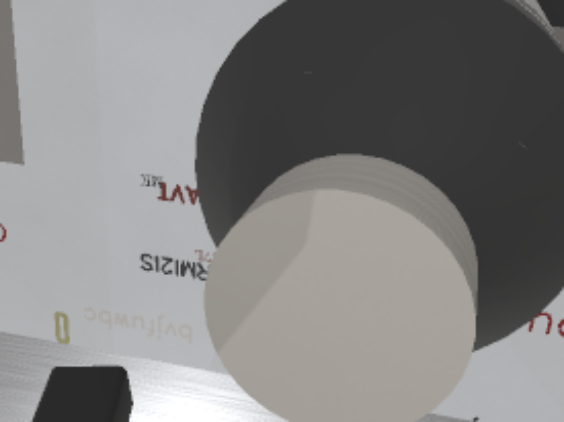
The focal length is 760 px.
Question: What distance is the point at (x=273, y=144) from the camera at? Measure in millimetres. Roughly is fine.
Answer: I'd estimate 103 mm.

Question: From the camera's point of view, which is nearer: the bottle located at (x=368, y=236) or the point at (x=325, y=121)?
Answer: The bottle located at (x=368, y=236), by the look of it.

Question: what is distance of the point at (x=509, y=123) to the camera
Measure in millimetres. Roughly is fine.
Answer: I'd say 101 mm.

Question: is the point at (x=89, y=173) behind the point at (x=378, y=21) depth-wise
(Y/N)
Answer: Y

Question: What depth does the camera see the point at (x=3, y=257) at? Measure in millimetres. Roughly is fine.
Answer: Approximately 284 mm.

